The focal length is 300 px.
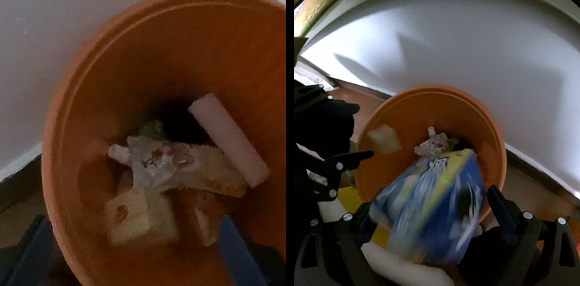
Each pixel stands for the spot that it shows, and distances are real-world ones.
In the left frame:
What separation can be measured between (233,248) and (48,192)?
10.2cm

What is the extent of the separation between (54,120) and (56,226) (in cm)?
5.8

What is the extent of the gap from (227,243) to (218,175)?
0.22 metres

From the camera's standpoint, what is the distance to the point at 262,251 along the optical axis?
88 mm

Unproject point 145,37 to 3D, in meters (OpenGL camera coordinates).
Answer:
(0.002, 0.071, -0.196)

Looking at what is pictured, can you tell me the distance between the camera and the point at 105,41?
17.7 centimetres

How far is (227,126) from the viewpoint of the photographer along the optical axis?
0.31 m

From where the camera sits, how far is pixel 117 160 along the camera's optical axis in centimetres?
30.8

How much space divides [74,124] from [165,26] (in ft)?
0.29

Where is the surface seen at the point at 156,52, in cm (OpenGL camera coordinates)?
(1.0, 6.8, -21.8)

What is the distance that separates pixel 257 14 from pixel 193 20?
0.05 metres

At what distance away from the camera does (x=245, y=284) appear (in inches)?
3.45

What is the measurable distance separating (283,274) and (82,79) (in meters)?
0.15

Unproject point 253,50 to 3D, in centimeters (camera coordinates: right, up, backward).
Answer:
(8.9, 7.5, -22.5)

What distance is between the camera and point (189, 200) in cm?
32.2

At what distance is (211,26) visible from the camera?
20.7cm

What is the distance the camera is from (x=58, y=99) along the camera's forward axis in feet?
0.55

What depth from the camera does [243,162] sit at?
313mm
